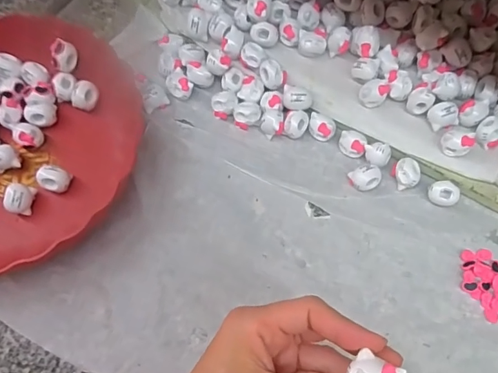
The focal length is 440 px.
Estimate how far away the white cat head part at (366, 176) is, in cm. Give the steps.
Endpoints: (347, 177), (382, 177)
Physical size: about 3.0 cm
Size in pixels = 382 - 347 = 35 px
Depth = focal length * physical size / size in pixels = 440 * 3.0 / 35 = 37.7 cm
